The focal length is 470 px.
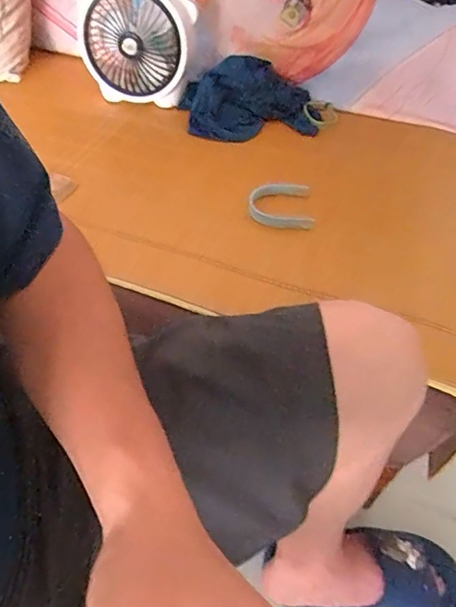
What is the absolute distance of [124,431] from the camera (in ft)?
0.86

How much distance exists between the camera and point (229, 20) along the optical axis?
91.4 centimetres

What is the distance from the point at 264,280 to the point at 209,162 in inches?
12.02

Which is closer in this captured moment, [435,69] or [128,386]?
[128,386]

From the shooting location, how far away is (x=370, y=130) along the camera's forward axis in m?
0.89

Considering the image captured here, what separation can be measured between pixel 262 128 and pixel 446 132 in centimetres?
33.7

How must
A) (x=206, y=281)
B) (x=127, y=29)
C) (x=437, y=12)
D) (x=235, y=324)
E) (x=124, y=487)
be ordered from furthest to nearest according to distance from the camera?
1. (x=127, y=29)
2. (x=437, y=12)
3. (x=206, y=281)
4. (x=235, y=324)
5. (x=124, y=487)

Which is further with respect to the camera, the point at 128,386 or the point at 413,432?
the point at 413,432

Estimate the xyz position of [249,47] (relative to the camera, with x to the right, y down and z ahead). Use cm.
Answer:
(4.2, -52.5, 93.3)

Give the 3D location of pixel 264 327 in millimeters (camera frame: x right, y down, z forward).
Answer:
(30, 20, 406)

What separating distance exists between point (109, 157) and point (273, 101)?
0.34 m

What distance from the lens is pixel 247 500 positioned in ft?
1.35

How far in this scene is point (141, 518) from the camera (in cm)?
22.4

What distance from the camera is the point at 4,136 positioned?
0.896ft

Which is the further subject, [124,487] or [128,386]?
[128,386]

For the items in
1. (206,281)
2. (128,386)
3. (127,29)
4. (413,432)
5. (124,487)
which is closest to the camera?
(124,487)

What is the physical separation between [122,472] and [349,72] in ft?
3.01

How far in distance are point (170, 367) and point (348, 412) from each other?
0.15 meters

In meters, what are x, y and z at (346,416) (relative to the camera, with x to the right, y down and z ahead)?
(0.092, 0.088, 0.377)

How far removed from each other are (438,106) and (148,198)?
21.91 inches

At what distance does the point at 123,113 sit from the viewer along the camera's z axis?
92.1 centimetres

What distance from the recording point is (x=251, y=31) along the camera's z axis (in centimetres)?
90.8

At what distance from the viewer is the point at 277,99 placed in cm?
91.5
